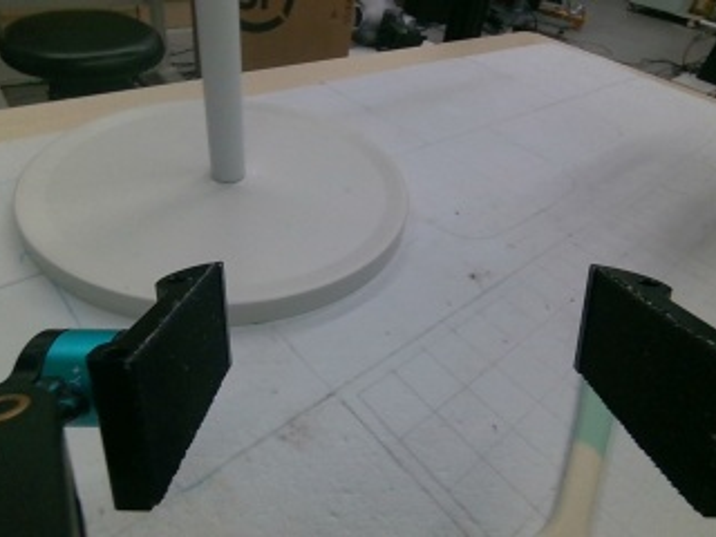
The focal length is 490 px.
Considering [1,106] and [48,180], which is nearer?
[48,180]

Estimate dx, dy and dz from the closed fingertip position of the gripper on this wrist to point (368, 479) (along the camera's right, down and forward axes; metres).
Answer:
(-0.006, 0.064, 0.051)

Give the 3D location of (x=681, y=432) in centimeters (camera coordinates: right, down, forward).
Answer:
(5.0, 2.5, 7.5)

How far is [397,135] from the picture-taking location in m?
0.372

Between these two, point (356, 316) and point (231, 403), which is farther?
point (356, 316)

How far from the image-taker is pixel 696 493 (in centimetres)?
7.1

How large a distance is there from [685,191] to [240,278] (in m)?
0.344

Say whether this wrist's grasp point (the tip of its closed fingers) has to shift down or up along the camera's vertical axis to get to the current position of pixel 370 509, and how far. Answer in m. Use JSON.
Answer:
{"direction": "down", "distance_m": 0.071}

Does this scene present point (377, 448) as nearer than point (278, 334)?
Yes

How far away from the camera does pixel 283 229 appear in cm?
24.7

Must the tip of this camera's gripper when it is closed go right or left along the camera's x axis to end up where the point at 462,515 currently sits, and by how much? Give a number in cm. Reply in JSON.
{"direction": "right", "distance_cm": 2.5}

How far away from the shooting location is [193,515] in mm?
149

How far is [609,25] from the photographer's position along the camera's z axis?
4093 mm

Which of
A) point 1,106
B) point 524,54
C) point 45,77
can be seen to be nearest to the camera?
point 524,54

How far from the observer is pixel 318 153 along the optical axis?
1.022 ft

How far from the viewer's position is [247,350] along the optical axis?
0.654 feet

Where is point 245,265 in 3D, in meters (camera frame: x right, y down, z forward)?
(-0.052, -0.002, 0.223)

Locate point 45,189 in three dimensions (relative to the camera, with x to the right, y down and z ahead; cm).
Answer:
(-15.9, -4.1, 24.5)

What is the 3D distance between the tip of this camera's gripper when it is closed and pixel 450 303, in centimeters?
12.9

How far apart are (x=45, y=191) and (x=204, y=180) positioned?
0.078 metres

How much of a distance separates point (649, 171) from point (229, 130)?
329 mm

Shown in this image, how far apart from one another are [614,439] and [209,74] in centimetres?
24.0

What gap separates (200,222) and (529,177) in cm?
23.2

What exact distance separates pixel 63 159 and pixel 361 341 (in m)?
0.197

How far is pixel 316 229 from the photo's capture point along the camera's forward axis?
0.825ft

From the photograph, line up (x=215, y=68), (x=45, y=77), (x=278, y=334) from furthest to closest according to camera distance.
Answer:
(x=45, y=77)
(x=215, y=68)
(x=278, y=334)

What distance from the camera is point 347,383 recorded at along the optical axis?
0.194 meters
